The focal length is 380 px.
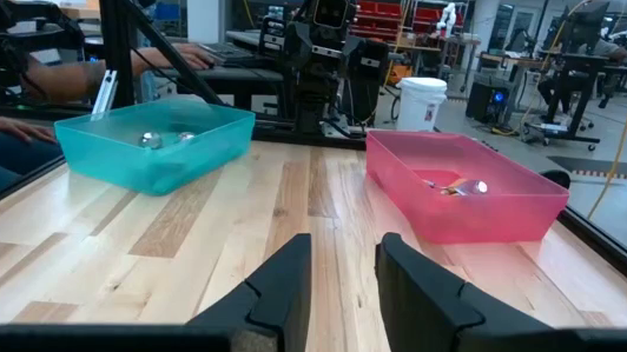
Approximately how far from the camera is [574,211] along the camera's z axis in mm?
545

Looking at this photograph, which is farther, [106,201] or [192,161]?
[192,161]

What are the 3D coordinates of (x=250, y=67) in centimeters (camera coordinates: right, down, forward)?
(-19.6, -33.5, 118.7)

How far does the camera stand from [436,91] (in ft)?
11.162

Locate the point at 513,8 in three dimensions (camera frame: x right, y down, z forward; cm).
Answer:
(222.1, -186.1, 430.6)

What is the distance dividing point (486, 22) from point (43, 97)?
15.523 feet

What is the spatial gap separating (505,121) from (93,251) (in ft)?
14.880

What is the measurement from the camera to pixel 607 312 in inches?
13.91

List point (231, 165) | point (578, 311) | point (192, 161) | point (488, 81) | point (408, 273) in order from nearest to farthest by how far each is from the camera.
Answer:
point (408, 273) < point (578, 311) < point (192, 161) < point (231, 165) < point (488, 81)

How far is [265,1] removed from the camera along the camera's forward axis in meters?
1.632

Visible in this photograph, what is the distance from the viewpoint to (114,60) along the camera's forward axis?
690 millimetres

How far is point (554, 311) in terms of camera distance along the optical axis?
0.347 meters

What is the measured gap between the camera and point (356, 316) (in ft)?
1.032

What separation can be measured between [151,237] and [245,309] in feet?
1.202

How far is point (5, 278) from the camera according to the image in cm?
30.8

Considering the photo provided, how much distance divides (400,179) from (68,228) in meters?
0.397

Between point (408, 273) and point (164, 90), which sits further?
point (164, 90)

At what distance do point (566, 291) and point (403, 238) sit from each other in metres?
0.168

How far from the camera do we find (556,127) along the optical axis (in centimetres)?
389.9

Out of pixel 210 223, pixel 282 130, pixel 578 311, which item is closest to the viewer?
pixel 578 311

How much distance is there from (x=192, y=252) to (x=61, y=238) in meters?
0.132

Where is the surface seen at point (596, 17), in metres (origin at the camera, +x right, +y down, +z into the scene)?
(2.571, -1.443, 3.518)

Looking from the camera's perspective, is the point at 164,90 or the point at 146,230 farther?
the point at 164,90
